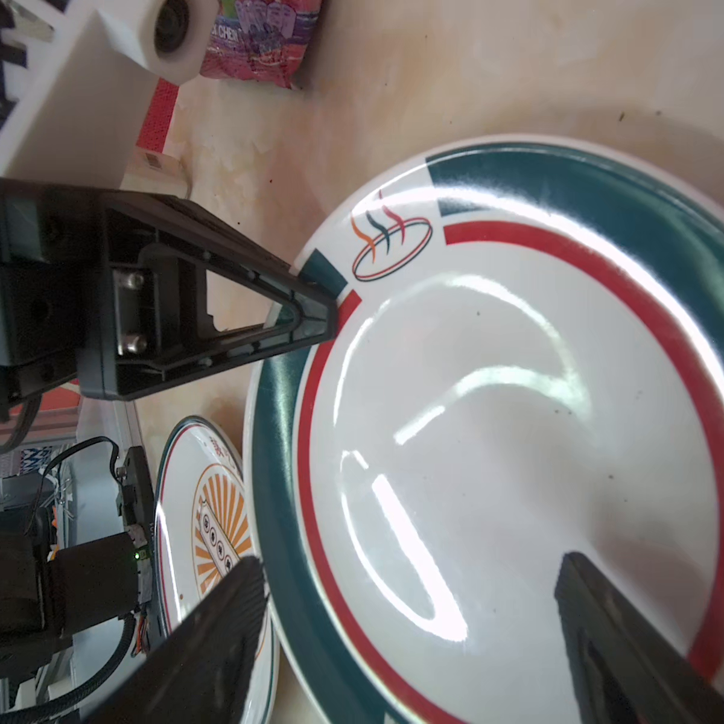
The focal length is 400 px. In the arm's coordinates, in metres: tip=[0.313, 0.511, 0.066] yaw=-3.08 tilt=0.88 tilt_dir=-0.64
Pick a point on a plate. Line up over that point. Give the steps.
Plate: at (582, 381)
Spot straight below the gripper: (490, 529)
Offset right in the image ≈ 0.028 m
Offset up in the image ≈ 0.042 m
Image right, in the arm's axes = (cos(yaw), sin(yaw)) = (cos(-3.08), sin(-3.08)) = (-0.998, -0.062)
Image up, in the arm's axes = (-sin(yaw), cos(yaw)) = (0.062, -0.998)
Move = offset right · image right + offset up · image up = 0.028 · (-0.998, -0.062) + 0.042 · (0.062, -0.998) = (-0.025, -0.044) m
New position = tip + move = (0.313, 0.511) + (-0.025, -0.044) = (0.288, 0.467) m
Distance to move = √((-0.025)² + (-0.044)²) = 0.051 m
Lined up to begin with (within 0.02 m)? 0.051 ≥ 0.02, so no
